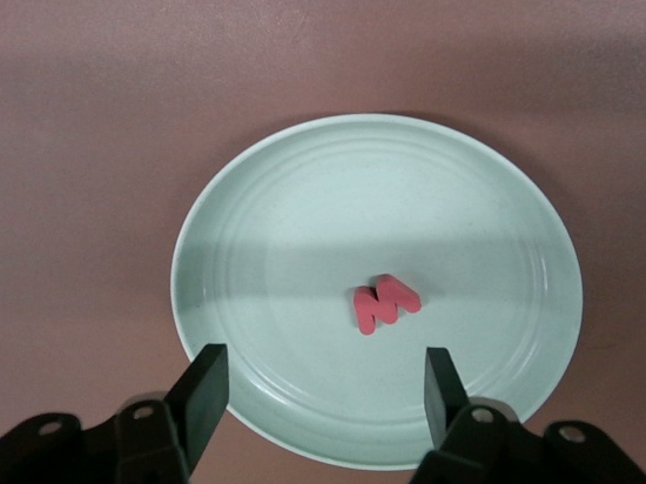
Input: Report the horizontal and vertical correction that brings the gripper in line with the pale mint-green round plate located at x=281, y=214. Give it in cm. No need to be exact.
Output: Jog 3 cm left and 5 cm up.
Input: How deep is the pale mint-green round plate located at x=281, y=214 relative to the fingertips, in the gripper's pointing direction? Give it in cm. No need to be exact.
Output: 7 cm.
